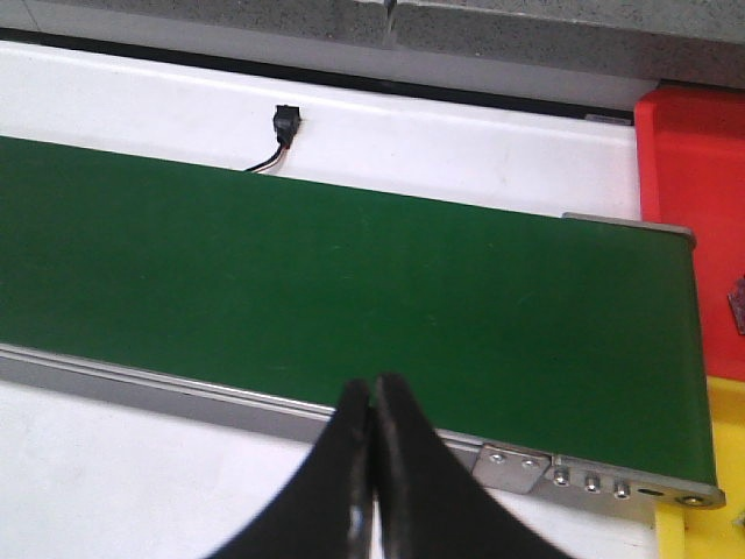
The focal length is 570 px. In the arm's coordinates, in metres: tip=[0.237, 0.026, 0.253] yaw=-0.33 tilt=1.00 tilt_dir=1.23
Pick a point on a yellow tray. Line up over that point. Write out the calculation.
Yellow tray: at (689, 535)
Where the gripper would land: below the picture
Gap right in the picture ≈ 0.172 m
Gap up in the picture ≈ 0.026 m
Picture right, in the arm's axes = (cos(yaw), sin(yaw)) = (cos(-0.33), sin(-0.33)) = (0.946, -0.324)
Picture up, in the arm's axes = (-sin(yaw), cos(yaw)) = (0.324, 0.946)
Move = gap right × picture right + gap up × picture up = 0.172 × (0.946, -0.324) + 0.026 × (0.324, 0.946) = (0.171, -0.031) m
New position = tip + move = (0.237, 0.026) + (0.171, -0.031) = (0.408, -0.005) m
Length of the move = √(0.171² + (-0.031)²) = 0.174 m
Already lined up (within 0.02 m)? 0.174 ≥ 0.02, so no
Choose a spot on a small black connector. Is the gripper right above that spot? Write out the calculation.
Small black connector: at (288, 115)
Where the gripper would land: below the picture
Gap right in the picture ≈ -0.073 m
Gap up in the picture ≈ 0.358 m
Picture right, in the arm's axes = (cos(yaw), sin(yaw)) = (cos(-0.33), sin(-0.33)) = (0.946, -0.324)
Picture up, in the arm's axes = (-sin(yaw), cos(yaw)) = (0.324, 0.946)
Move = gap right × picture right + gap up × picture up = -0.073 × (0.946, -0.324) + 0.358 × (0.324, 0.946) = (0.047, 0.362) m
New position = tip + move = (0.237, 0.026) + (0.047, 0.362) = (0.284, 0.388) m
Length of the move = √(0.047² + 0.362²) = 0.365 m
Lined up (within 0.02 m)? 0.365 ≥ 0.02, so no
